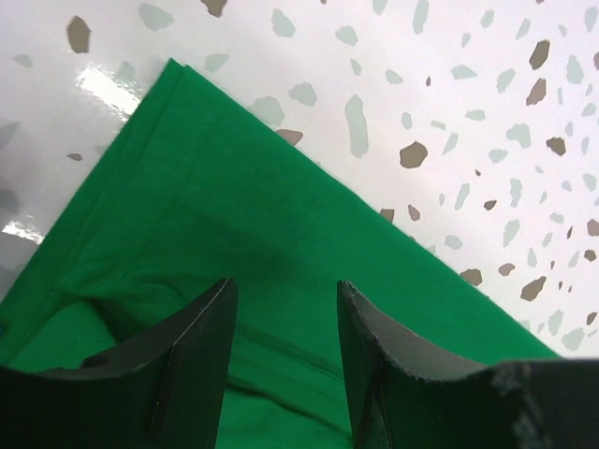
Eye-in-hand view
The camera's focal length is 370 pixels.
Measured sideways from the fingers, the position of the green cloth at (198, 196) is 4.1 centimeters to the left.
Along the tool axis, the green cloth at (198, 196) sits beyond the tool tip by 4.2 centimeters.
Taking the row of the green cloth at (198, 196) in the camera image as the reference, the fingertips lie below it.
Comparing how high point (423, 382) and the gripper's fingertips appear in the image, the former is lower.
